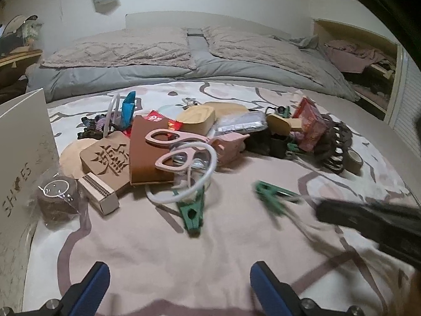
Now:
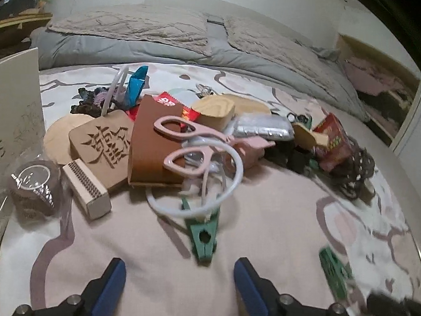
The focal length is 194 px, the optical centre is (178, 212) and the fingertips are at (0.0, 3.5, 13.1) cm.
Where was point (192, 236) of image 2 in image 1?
[182, 216]
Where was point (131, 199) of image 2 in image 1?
[134, 197]
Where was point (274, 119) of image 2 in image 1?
[250, 115]
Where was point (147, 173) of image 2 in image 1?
[143, 175]
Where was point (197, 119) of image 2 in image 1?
[181, 128]
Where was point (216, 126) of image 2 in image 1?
[198, 130]
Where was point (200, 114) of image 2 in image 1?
[183, 124]
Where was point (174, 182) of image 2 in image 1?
[167, 179]
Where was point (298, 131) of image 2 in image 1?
[272, 120]
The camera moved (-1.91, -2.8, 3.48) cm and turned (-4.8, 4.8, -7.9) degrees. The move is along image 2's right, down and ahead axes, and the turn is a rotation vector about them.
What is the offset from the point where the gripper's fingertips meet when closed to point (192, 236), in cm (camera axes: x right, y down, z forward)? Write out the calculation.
In image 1: (182, 216)
Lens distortion: small
Corrected for the turn = (182, 216) rotated by (4.8, -4.8, 7.9) degrees = (166, 199)
Disparity in y = 199 − 236 = -37 px
Pixels from centre = 199 − 212 = -13 px
Depth = (focal length × move down − pixels from centre × move ahead) / disparity = (194 × (-2.8) − (-13) × 3.48) / (-37) = (-543.2 − (-45.24)) / (-37) = -497.96 / (-37) = 13.5 cm
Right of the camera = (x − centre x) × depth / focal length = (192 − 178) × 13.5 / 194 = 1.0 cm
Down from the camera = (y − centre y) × depth / focal length = (236 − 212) × 13.5 / 194 = 1.7 cm
Offset = (right, down, depth) − fingertips = (1.0, 1.7, 13.5) − (0.0, 3.5, 13.1) = (1.0, -1.8, 0.4) cm
Would closing now pinch that exact spot? maybe
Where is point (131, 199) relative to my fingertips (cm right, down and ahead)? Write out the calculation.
In image 1: (134, 197)
Lens distortion: small
Corrected for the turn = (134, 197) rotated by (4.8, -4.8, 7.9) degrees = (120, 173)
Disparity in y = 173 − 199 = -26 px
Pixels from centre = 173 − 212 = -39 px
Depth = (focal length × move down − pixels from centre × move ahead) / disparity = (194 × (-2.8) − (-39) × 3.48) / (-26) = (-543.2 − (-135.72)) / (-26) = -407.48 / (-26) = 15.7 cm
Right of the camera = (x − centre x) × depth / focal length = (131 − 178) × 15.7 / 194 = -3.8 cm
Down from the camera = (y − centre y) × depth / focal length = (199 − 212) × 15.7 / 194 = -1.1 cm
Offset = (right, down, depth) − fingertips = (-3.8, -1.1, 15.7) − (0.0, 3.5, 13.1) = (-3.8, -4.6, 2.6) cm
Would closing now pinch that exact spot? no
